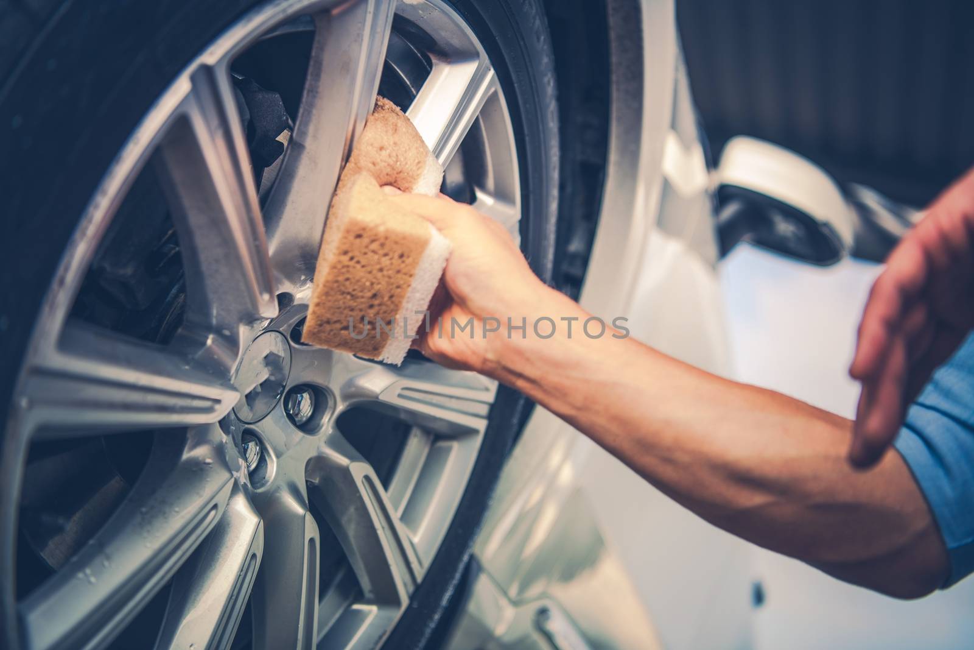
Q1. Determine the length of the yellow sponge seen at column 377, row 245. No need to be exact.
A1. 16 cm

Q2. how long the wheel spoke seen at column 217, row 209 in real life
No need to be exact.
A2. 16 cm

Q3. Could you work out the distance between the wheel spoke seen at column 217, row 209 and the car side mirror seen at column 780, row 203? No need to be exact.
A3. 86 cm

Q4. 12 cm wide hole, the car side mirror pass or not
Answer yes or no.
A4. No

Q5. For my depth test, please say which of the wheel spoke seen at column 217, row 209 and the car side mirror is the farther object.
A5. The car side mirror

